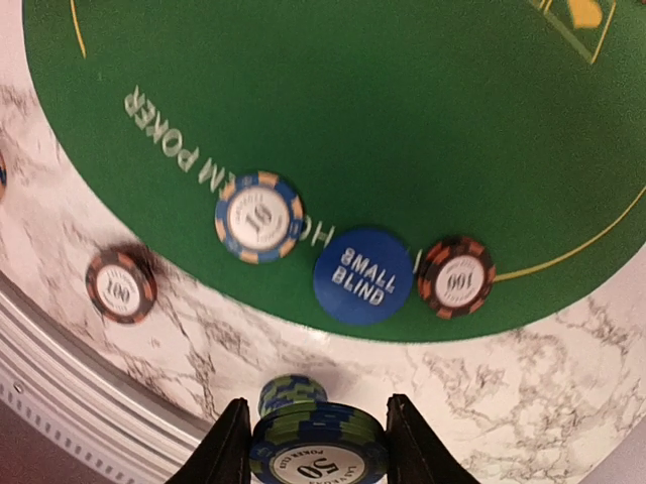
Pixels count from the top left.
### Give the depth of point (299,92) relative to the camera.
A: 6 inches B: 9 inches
A

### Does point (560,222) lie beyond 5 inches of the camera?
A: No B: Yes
B

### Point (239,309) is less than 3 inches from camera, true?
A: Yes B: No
B

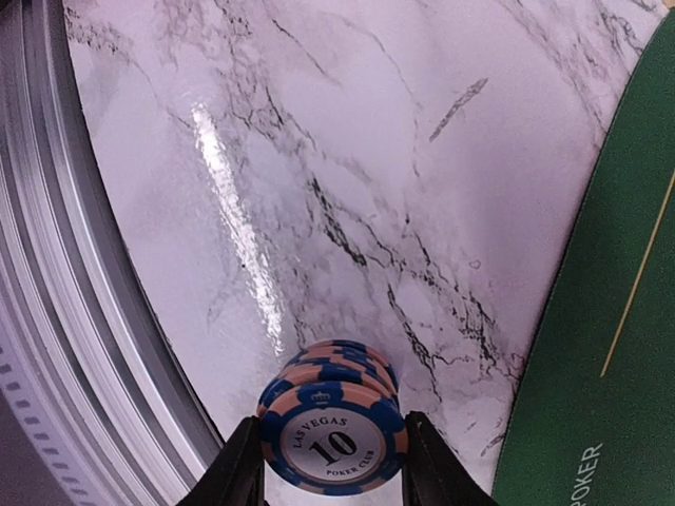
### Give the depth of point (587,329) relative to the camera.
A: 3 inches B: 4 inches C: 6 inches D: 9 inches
B

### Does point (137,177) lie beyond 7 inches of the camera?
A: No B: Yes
A

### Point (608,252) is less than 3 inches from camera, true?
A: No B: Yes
A

